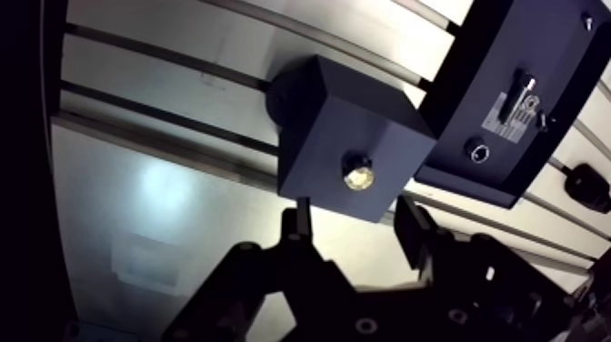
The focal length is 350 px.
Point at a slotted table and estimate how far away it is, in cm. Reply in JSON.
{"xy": [164, 192], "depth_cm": 28.8}
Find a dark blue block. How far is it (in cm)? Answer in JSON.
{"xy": [331, 127], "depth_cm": 19.0}
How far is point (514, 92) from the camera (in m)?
0.236
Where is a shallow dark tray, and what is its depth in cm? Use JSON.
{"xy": [545, 55], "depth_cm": 22.0}
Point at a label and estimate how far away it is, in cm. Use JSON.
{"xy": [519, 125], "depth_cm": 26.1}
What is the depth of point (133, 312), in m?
0.415
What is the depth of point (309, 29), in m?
0.229
